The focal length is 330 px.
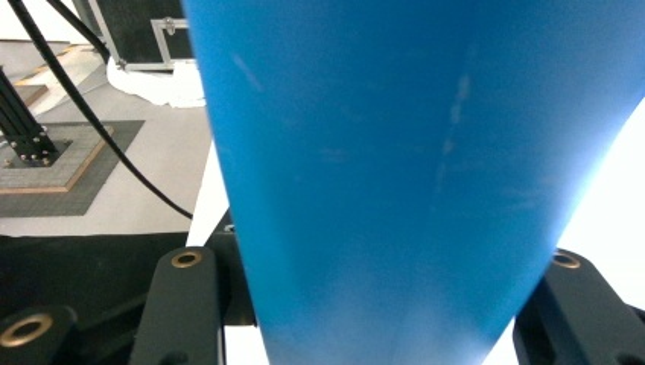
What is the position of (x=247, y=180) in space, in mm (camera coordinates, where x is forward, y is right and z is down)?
(47, -11, 0)

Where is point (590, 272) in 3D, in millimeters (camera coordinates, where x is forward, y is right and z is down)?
(70, 57, 19)

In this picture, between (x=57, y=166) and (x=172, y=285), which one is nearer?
(x=172, y=285)

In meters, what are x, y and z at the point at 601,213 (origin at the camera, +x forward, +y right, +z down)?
(0.243, 0.207, 0.023)

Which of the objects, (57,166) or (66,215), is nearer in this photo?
(66,215)

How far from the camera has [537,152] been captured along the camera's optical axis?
4.0 cm

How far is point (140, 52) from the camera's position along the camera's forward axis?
1.74 m

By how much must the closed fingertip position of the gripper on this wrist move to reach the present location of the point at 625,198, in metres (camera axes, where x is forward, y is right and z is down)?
(0.142, 0.227, 0.006)

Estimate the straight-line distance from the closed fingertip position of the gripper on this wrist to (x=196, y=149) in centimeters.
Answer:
143.5

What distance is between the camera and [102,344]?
63 millimetres

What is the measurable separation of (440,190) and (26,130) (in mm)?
1717

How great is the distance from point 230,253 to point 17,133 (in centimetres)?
167.4

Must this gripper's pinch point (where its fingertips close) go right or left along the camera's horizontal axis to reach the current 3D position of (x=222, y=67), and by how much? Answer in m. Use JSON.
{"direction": "left", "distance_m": 0.020}

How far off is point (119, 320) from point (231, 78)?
0.189 feet

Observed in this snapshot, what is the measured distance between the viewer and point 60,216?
1188 millimetres

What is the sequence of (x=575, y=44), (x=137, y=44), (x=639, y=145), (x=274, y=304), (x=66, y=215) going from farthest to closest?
(x=137, y=44) → (x=66, y=215) → (x=639, y=145) → (x=274, y=304) → (x=575, y=44)

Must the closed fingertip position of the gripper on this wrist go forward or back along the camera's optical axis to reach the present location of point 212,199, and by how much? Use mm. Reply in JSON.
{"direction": "forward", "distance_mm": 142}

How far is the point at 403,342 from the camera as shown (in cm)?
6.3

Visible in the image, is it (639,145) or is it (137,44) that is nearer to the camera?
(639,145)

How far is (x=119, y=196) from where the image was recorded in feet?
4.15

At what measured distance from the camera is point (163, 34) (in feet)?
5.46

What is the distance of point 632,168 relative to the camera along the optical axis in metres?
0.28

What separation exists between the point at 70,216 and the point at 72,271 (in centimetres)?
109.5

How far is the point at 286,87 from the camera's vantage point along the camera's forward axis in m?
0.04

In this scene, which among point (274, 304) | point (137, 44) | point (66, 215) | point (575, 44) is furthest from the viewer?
point (137, 44)

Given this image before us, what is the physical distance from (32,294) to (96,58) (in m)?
2.31

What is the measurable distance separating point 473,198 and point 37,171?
5.682 ft
